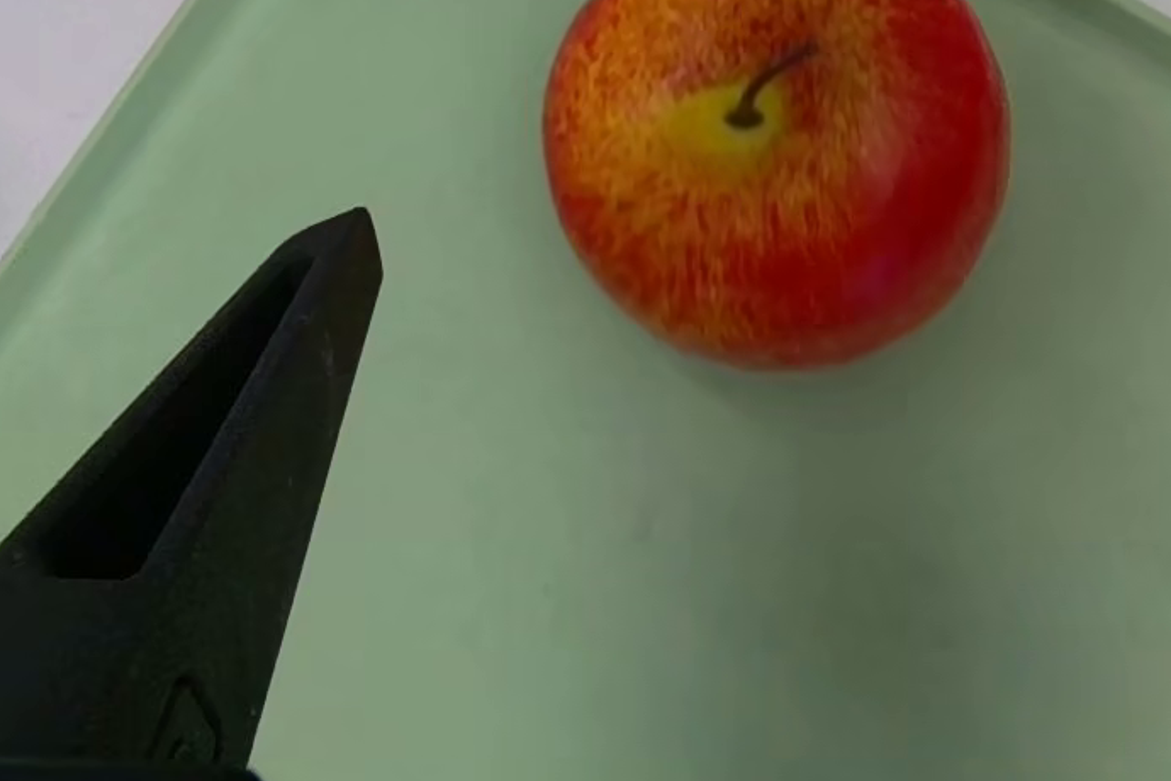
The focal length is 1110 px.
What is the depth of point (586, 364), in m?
0.239
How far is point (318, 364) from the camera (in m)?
0.103
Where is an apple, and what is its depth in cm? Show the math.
Location: (778, 99)
Edge pixels: (571, 243), (984, 37)
Size in pixels = sqrt((984 - 571)^2 + (243 - 37)^2) = 462 px
True size ≈ 7.2 cm
Depth = focal length * true size / size in pixels = 1110 * 7.2 / 462 = 17.3 cm
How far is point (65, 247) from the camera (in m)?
0.271
